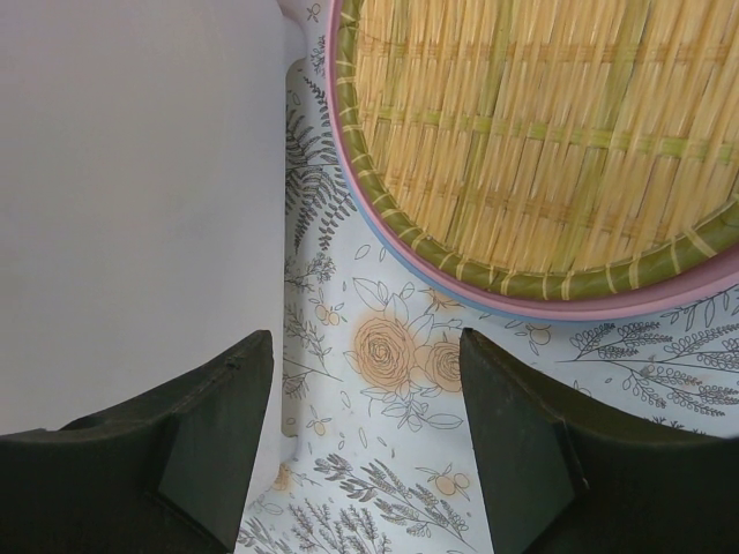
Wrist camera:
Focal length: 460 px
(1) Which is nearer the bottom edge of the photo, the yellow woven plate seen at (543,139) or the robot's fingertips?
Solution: the robot's fingertips
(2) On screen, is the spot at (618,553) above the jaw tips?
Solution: no
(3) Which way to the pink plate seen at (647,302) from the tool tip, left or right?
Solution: right
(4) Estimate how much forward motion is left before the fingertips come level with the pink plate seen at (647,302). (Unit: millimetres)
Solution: about 8mm
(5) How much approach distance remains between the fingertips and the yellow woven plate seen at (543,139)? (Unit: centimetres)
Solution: about 6.9cm
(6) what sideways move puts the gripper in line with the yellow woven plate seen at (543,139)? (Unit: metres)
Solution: right: 0.066m
